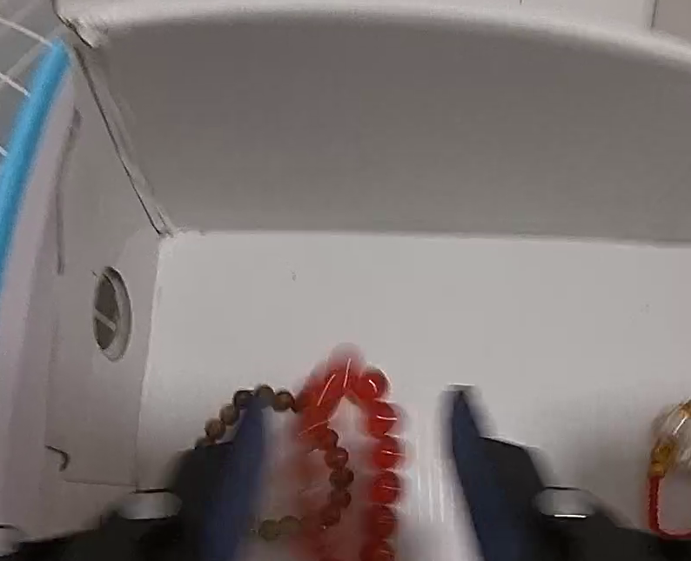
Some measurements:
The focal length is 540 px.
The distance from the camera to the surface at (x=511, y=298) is 23.5 cm.
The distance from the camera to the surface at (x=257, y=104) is 16.9 cm.
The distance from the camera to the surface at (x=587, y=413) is 21.4 cm.
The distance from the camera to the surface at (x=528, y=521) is 7.6 cm.
